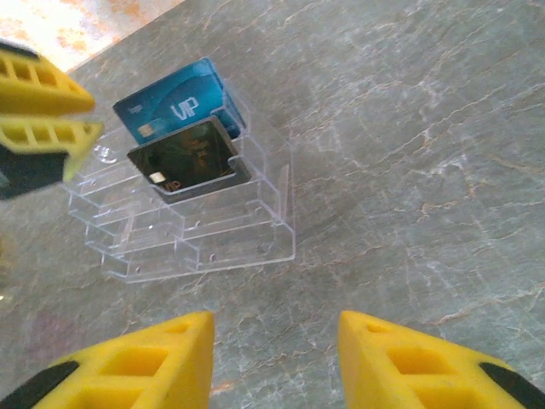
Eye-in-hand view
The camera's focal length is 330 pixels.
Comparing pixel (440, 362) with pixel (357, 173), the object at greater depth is pixel (357, 173).
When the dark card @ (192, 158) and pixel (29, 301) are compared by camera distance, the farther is pixel (29, 301).
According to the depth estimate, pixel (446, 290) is 20 centimetres from the camera.
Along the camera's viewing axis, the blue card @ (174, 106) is 24 centimetres out.
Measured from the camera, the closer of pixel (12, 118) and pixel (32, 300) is pixel (12, 118).
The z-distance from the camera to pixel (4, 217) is 55 centimetres.
